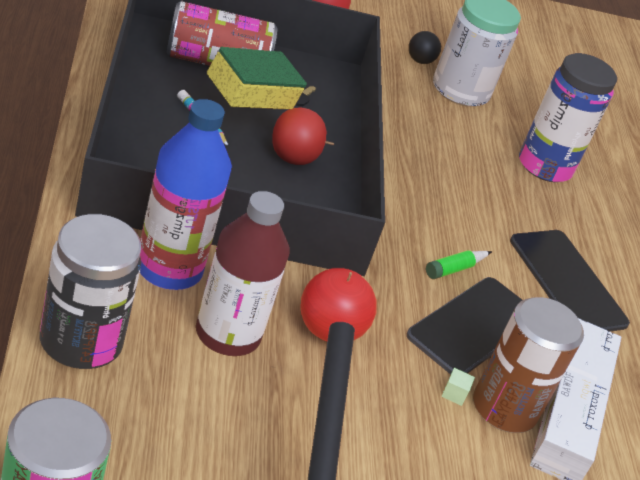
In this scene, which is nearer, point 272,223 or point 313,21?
point 272,223

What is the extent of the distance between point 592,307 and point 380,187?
10.45 inches

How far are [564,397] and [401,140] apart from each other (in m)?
0.436

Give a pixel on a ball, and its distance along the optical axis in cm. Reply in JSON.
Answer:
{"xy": [424, 47], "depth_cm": 159.7}

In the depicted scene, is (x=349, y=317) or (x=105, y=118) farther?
(x=105, y=118)

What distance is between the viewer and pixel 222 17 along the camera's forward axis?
1456 millimetres

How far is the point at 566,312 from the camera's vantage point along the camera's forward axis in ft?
3.697

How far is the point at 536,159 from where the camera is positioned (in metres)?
1.481

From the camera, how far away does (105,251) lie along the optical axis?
102.9cm

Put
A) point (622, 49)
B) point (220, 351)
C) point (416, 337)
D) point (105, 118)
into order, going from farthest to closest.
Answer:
point (622, 49)
point (105, 118)
point (416, 337)
point (220, 351)

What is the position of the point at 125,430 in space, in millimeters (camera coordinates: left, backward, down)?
(165, -1055, 162)

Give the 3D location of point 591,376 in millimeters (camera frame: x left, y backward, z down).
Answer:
(-261, -1196, 131)

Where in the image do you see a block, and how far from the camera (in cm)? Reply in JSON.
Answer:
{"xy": [458, 387], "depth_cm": 116.7}

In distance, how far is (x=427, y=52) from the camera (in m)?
1.599

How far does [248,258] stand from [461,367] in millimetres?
260

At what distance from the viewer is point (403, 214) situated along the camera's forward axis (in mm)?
1377

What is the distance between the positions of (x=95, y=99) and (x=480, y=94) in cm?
48.4

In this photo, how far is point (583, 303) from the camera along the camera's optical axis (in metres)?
1.327

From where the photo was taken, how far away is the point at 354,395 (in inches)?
45.40
